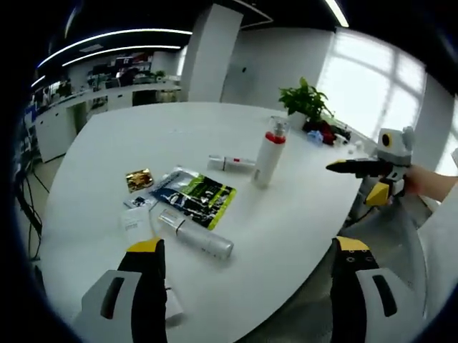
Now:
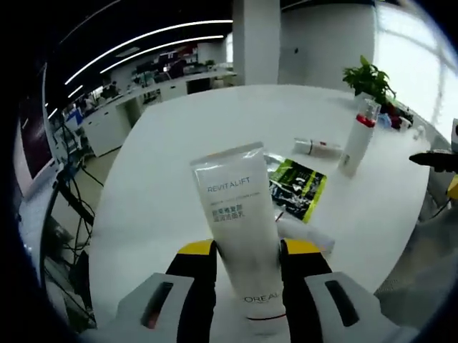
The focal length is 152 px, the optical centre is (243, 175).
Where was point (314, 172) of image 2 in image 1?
[224, 186]
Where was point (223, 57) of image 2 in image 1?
[174, 69]
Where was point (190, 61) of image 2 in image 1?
[143, 69]
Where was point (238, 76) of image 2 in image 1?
[182, 91]
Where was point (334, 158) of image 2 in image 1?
[248, 173]
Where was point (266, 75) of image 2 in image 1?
[210, 92]
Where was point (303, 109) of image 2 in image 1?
[231, 128]
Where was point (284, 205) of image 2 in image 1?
[191, 214]
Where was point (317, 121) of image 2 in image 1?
[241, 139]
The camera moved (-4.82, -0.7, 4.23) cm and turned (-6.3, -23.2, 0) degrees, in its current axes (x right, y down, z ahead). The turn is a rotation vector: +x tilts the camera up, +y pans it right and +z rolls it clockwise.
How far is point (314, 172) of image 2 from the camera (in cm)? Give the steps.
In image 1: (224, 186)
Lens distortion: too large to triangulate
Estimated depth: about 27.9 cm
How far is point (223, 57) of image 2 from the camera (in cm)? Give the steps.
In image 1: (174, 69)
Lens distortion: too large to triangulate
Estimated depth: about 415.9 cm
